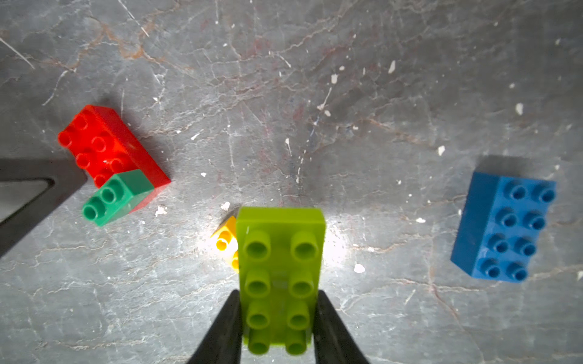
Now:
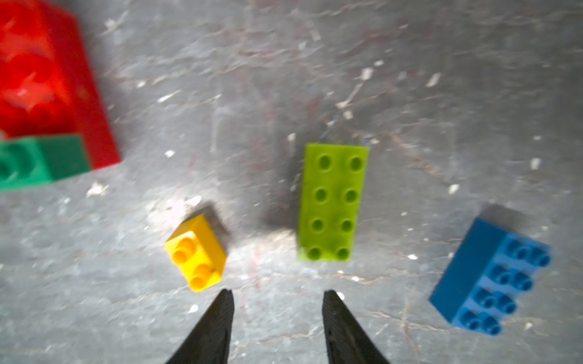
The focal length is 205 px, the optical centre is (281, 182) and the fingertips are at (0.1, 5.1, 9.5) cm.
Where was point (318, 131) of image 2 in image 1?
[306, 131]
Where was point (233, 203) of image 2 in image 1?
[254, 201]
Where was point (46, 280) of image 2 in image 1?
[137, 284]
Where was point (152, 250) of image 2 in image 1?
[203, 249]
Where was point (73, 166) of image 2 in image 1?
[142, 185]
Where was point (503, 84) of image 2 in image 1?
[458, 51]
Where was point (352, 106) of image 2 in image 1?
[328, 105]
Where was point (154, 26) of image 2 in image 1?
[181, 92]
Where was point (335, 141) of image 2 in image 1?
[323, 135]
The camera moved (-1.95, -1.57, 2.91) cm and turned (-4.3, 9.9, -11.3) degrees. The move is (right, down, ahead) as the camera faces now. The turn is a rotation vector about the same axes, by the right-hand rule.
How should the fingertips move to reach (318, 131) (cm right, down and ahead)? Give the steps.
Same point in image 1: (306, 131)
Lens distortion: small
Corrected for the turn = (306, 131) rotated by (4.3, -9.9, 11.3) degrees = (282, 118)
Shift in x = 282 − 318 = -36 px
Pixels from centre = 282 − 281 = 1 px
Depth = (focal length × move right − pixels from centre × move ahead) ÷ shift = (205 × (-1.95) − 1 × 2.91) ÷ (-36) = (-399.75 − 2.91) ÷ (-36) = -402.66 ÷ (-36) = 11.2 cm
Right of the camera ≈ 2.0 cm
Down from the camera ≈ -2.6 cm
From the fingertips = (right, down, depth) − fingertips = (2.0, -2.6, 11.2) − (0.1, 5.1, 9.5) = (1.9, -7.7, 1.7) cm
Is that point where the fingertips would close? no
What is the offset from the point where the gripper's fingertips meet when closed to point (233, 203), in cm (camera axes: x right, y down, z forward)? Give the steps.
Same point in image 1: (254, 201)
Lens distortion: small
Corrected for the turn = (254, 201) rotated by (4.3, -9.9, 11.3) degrees = (215, 177)
Shift in y = 177 − 203 = -26 px
Pixels from centre = 177 − 182 = -5 px
Depth = (focal length × move down − pixels from centre × move ahead) ÷ shift = (205 × (-1.57) − (-5) × 2.91) ÷ (-26) = (-321.85 − (-14.55)) ÷ (-26) = -307.3 ÷ (-26) = 11.8 cm
Right of the camera = (x − centre x) × depth ÷ focal length = (233 − 281) × 11.8 ÷ 205 = -2.8 cm
Down from the camera = (y − centre y) × depth ÷ focal length = (203 − 182) × 11.8 ÷ 205 = 1.2 cm
From the fingertips = (right, down, depth) − fingertips = (-2.8, 1.2, 11.8) − (0.1, 5.1, 9.5) = (-2.9, -3.9, 2.3) cm
Is that point where the fingertips would close? no
